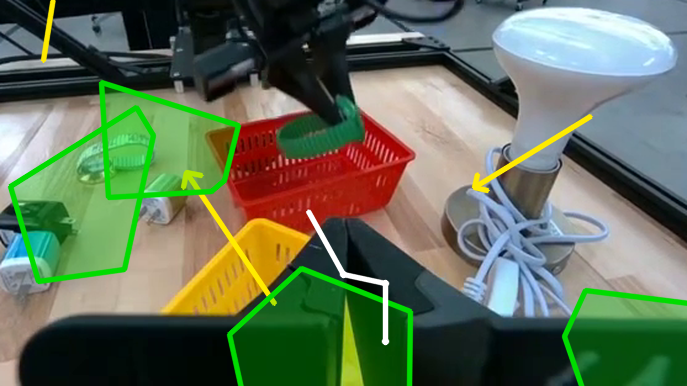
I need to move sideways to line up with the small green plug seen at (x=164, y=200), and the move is 5.0 inches to the left.
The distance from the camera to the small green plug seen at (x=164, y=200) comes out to 13.0 inches.
